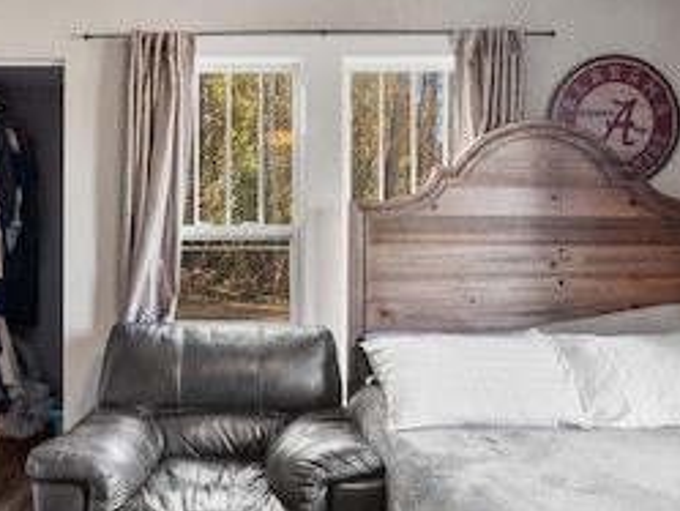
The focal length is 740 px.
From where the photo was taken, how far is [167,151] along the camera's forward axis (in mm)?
3262

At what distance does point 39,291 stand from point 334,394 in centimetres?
289

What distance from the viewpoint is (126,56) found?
3.33 meters

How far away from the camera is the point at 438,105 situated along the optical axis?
3.53m

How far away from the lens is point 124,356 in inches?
116

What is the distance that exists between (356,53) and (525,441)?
74.5 inches

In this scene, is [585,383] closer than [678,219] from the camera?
Yes

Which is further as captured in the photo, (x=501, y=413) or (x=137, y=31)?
(x=137, y=31)

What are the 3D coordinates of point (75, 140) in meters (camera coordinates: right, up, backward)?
(-1.25, 0.54, -3.33)

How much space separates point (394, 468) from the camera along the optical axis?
2.28 meters

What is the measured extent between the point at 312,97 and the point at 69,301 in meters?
1.49

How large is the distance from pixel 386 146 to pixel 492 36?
2.21 ft

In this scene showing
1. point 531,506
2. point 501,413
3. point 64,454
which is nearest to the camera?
point 531,506

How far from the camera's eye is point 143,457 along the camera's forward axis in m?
2.48

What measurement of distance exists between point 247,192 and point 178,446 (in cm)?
126

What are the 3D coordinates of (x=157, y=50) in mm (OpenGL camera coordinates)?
(-845, 935, -3262)

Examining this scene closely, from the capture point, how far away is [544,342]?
2.94 metres

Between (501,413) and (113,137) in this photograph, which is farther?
(113,137)

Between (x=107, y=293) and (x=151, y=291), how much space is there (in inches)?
10.4

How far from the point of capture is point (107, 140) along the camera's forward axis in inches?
132

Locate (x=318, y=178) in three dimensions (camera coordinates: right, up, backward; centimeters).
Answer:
(-12, 36, -345)

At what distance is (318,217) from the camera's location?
344cm

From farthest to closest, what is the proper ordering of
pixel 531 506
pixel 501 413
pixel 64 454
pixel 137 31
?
pixel 137 31, pixel 501 413, pixel 64 454, pixel 531 506
